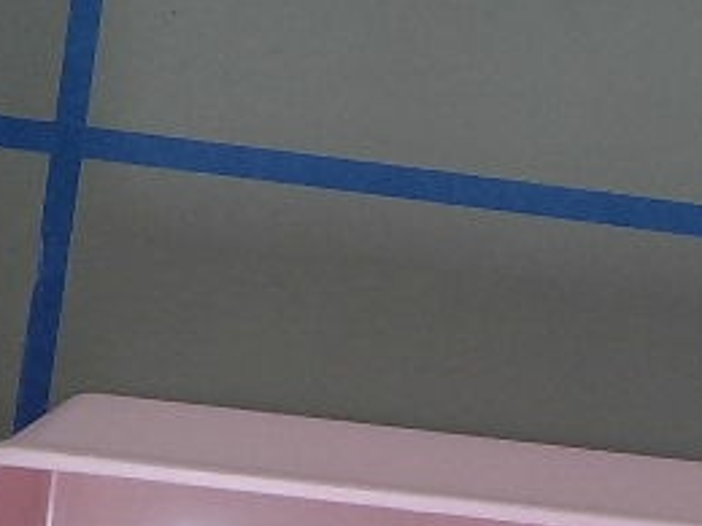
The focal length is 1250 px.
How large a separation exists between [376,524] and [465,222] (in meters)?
0.10

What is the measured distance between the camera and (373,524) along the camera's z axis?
16.17 inches

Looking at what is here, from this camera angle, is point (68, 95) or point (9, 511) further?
point (68, 95)

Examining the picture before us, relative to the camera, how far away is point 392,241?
402 millimetres

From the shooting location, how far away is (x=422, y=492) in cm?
31.1

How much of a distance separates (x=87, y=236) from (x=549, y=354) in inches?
6.00

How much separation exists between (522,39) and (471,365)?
10.6 centimetres

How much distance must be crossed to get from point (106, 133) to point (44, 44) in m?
0.04

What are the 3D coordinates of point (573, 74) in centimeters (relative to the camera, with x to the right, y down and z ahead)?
(7.1, -6.0, 39.9)

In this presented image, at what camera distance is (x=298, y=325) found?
40.3 centimetres

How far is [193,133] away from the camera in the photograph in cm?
39.3

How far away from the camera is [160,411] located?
38.1 cm

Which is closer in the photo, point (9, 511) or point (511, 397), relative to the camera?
point (9, 511)

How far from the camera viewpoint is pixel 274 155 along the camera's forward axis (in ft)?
1.30

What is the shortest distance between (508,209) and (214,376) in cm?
10.8

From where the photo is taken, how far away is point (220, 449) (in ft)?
1.10

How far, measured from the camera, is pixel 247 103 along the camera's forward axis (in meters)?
0.39

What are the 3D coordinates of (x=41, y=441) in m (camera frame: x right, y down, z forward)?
(-0.078, 0.045, 0.315)

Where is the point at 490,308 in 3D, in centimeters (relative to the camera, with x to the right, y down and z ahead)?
(4.4, 1.4, 40.7)

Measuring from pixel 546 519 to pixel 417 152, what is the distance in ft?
0.44
